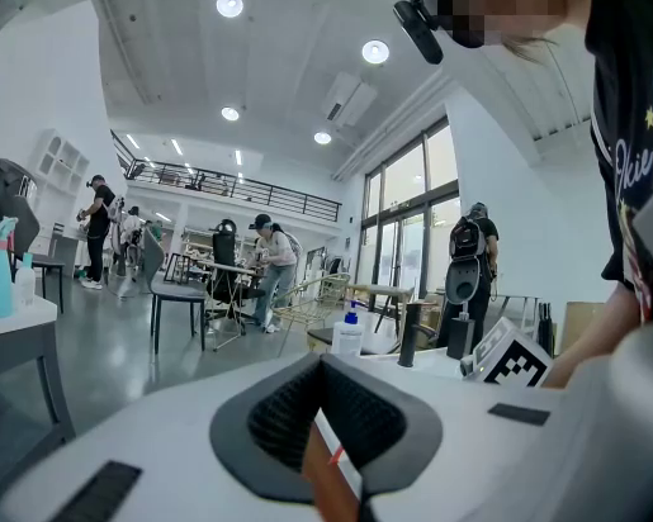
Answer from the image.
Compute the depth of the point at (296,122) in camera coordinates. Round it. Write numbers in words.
seventeen feet
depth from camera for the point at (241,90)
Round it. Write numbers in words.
thirteen feet
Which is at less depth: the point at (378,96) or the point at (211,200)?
the point at (378,96)
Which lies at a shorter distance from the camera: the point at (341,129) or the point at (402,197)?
the point at (402,197)
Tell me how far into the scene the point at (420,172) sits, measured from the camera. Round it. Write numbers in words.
thirteen feet
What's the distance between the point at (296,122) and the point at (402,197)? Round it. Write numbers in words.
thirteen feet
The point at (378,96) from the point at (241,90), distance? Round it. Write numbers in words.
twelve feet
